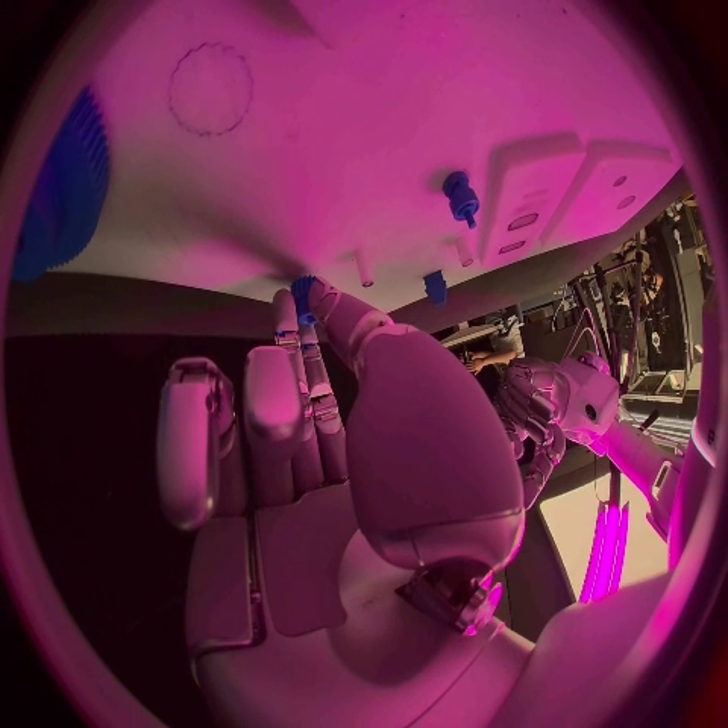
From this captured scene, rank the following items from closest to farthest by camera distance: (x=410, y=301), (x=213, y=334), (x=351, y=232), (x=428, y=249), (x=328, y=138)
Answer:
1. (x=328, y=138)
2. (x=351, y=232)
3. (x=428, y=249)
4. (x=213, y=334)
5. (x=410, y=301)

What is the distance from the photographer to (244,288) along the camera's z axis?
0.117 m

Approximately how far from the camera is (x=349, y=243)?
111 millimetres

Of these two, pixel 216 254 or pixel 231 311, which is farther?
pixel 231 311

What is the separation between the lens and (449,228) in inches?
4.52

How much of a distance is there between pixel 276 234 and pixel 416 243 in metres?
0.089

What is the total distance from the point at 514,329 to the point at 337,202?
164.4 cm

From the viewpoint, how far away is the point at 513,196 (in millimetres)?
76

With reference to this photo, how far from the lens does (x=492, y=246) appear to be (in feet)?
0.421

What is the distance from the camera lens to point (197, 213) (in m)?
0.056

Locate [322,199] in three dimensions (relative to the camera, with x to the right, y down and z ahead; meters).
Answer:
(-0.015, -0.056, 0.076)

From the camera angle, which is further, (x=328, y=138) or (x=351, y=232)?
(x=351, y=232)

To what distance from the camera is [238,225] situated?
0.072 metres

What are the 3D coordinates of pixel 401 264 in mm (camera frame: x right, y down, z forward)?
(34, -62, 151)

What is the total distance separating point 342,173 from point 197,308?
0.136 m

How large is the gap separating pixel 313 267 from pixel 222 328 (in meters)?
0.121

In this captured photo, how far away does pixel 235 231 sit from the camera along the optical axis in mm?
74

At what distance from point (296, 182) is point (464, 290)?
0.261m

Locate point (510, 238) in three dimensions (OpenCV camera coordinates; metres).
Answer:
(0.116, -0.076, 0.119)

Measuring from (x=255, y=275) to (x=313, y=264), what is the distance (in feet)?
0.117

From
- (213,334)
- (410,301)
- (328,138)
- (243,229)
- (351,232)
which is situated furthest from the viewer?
(410,301)

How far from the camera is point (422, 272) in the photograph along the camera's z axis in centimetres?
17.3

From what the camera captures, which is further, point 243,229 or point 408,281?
point 408,281
